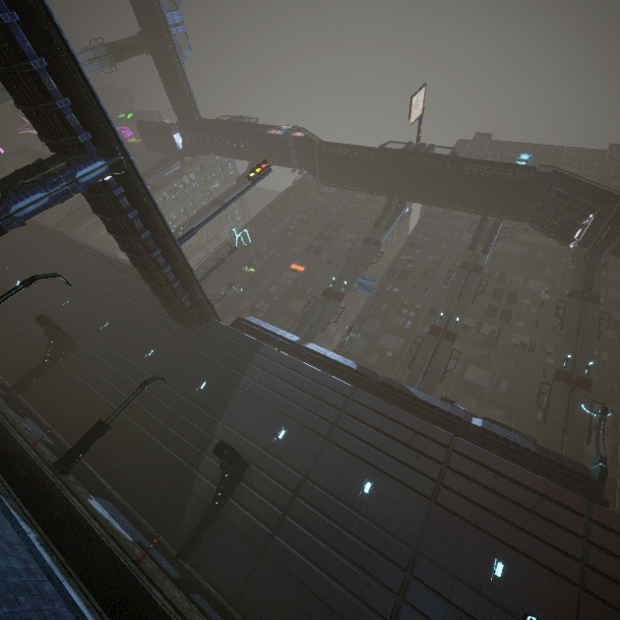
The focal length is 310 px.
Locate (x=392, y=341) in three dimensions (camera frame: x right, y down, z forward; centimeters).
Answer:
(910, 354, 3490)

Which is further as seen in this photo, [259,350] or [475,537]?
[259,350]

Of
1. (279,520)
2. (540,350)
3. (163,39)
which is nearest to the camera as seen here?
(279,520)

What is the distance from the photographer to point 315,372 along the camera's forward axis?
68.0 feet

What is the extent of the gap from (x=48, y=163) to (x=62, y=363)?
15.6m

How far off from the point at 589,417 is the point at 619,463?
6.59 m

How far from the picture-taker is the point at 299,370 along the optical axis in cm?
2099

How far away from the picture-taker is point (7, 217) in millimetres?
13049

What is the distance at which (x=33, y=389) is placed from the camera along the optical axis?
75.8 ft

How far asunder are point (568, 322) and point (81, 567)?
3279 centimetres

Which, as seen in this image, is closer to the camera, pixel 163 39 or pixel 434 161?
pixel 434 161

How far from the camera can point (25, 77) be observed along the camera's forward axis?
40.4 feet

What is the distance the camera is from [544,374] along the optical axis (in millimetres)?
30297

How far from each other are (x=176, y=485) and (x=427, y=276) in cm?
3539

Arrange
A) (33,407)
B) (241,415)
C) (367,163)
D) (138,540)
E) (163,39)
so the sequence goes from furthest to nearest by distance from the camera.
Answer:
(163,39)
(367,163)
(33,407)
(241,415)
(138,540)

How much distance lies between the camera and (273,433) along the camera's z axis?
61.3ft

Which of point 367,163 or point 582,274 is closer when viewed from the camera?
point 582,274

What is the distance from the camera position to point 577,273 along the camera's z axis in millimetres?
28919

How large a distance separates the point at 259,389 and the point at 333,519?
845cm

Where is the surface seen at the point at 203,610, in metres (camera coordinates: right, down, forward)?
(-3.90, 10.96, 11.45)

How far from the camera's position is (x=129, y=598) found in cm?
883

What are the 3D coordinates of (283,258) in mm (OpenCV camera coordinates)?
(-3884, -7694, 46866)

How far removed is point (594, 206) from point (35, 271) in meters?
53.4
